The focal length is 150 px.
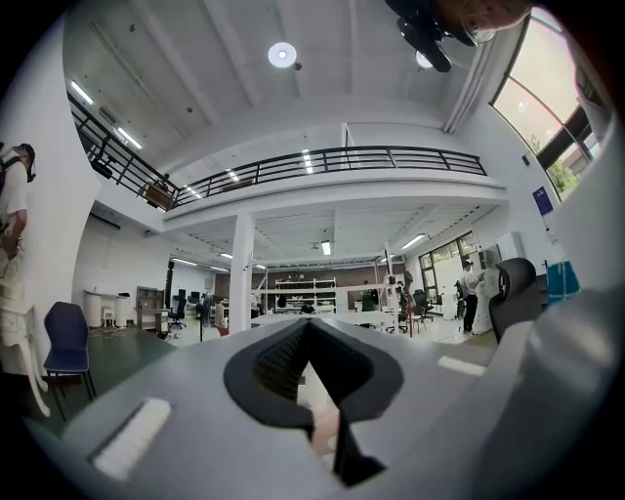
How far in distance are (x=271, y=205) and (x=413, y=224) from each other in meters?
3.368

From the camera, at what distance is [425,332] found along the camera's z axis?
3.696 m

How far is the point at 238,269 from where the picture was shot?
6.518ft

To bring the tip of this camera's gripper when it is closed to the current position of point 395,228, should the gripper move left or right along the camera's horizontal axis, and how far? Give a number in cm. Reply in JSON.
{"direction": "right", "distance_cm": 230.0}

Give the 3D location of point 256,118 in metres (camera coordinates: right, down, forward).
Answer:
(-1.634, -3.910, 3.458)

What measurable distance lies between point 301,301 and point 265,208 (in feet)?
19.801

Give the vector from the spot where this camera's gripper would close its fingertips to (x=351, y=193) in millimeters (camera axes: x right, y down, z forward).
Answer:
(585, -856, 1953)

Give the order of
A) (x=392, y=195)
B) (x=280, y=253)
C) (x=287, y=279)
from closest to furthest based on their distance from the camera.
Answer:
(x=392, y=195)
(x=280, y=253)
(x=287, y=279)

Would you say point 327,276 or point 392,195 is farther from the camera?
point 327,276

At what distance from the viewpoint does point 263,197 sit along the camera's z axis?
227.2 centimetres

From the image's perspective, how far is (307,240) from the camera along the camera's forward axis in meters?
4.342

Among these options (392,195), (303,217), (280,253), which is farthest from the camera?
(280,253)

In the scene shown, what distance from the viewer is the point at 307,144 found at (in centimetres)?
494.7

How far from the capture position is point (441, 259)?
4.964 m

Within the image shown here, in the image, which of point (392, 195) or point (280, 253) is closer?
point (392, 195)

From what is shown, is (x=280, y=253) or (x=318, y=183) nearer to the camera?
(x=318, y=183)

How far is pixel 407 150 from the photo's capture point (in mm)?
2452

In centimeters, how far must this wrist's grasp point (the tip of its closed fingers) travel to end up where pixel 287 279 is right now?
775.0

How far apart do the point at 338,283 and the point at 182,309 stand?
7.297m

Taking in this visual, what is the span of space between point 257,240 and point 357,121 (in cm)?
424.0

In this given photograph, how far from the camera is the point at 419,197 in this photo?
1.942 m

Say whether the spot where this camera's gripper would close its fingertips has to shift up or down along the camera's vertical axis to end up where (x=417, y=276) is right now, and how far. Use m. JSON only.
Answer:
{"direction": "down", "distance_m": 1.385}

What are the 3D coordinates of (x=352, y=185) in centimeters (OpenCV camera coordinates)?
(62.5, -95.9, 209.7)

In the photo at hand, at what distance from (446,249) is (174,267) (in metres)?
11.707

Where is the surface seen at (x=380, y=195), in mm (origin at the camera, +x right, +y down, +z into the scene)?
(1022, -772, 1990)

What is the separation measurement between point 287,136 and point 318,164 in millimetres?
3151

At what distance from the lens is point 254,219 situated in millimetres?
2404
